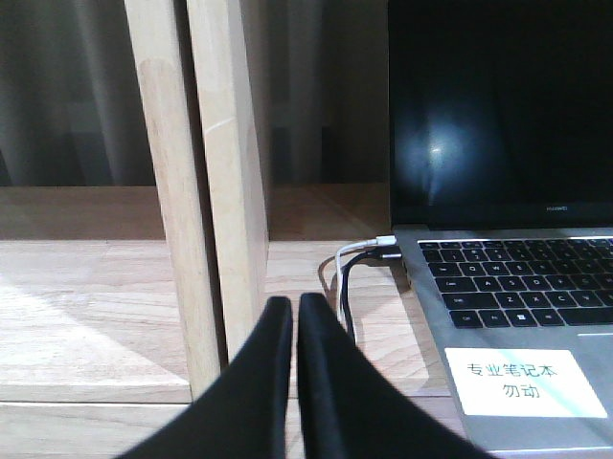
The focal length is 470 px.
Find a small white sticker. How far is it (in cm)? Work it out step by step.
Location: (534, 382)
Edge pixels: (454, 381), (589, 384)
Size in pixels = √((589 − 454)² + (384 − 381)²) = 135 px
Real size ≈ 7.9 cm
Depth = focal length × real size / size in pixels = 470 × 7.9 / 135 = 27.5 cm
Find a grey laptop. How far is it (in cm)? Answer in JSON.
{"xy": [501, 83], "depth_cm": 42.9}
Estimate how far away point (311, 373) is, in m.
0.083
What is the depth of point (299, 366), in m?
0.104
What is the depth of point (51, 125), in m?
0.645
